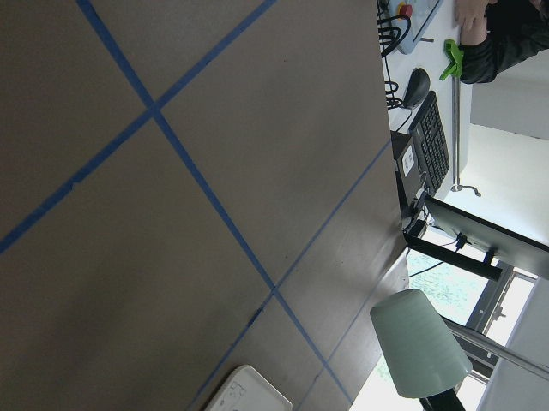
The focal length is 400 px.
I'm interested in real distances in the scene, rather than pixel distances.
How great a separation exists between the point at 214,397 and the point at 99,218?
1.333 feet

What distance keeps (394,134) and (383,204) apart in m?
0.23

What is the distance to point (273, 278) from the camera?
66.9cm

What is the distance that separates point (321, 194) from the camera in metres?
0.69

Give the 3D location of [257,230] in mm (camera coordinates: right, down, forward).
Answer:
(-25, 35, 591)

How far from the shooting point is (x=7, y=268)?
0.34 metres

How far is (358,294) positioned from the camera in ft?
3.24

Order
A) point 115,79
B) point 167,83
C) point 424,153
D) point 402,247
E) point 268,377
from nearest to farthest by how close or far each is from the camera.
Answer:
point 115,79, point 167,83, point 268,377, point 402,247, point 424,153

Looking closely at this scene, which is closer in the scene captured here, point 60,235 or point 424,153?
point 60,235

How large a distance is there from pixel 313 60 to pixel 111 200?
1.089 ft

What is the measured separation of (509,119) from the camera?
87.17 inches

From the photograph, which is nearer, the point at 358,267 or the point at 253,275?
the point at 253,275

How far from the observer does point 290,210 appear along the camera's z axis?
639 millimetres

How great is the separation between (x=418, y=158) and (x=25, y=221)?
3.648ft

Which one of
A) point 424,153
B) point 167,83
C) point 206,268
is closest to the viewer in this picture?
point 167,83

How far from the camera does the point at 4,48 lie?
0.29 meters

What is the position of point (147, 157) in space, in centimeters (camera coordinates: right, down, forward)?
(-13.0, -5.1, 41.1)

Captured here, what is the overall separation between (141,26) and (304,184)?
354 millimetres

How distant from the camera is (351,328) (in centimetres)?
103.1

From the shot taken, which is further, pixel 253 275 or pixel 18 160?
pixel 253 275

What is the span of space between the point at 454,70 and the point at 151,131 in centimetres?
112.4

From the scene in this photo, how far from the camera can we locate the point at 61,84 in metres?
0.33

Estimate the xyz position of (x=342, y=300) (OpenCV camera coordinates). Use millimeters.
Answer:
(158, 216, 924)
